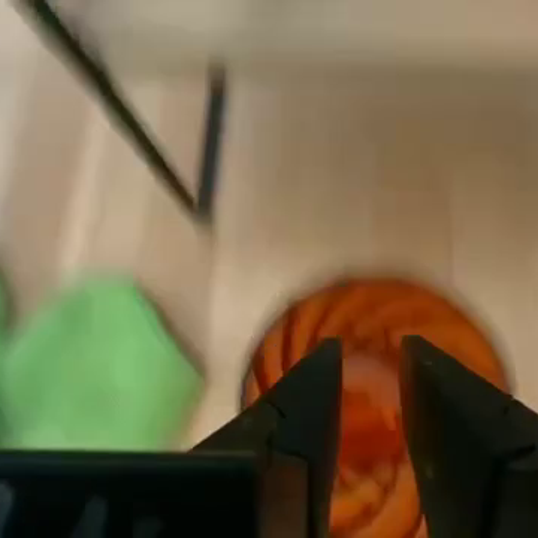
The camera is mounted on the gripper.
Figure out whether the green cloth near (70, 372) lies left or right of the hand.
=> left
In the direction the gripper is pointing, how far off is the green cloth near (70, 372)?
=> roughly 13.6 centimetres
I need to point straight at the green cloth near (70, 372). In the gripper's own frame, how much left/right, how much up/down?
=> left by 15.4 centimetres, down by 8.8 centimetres
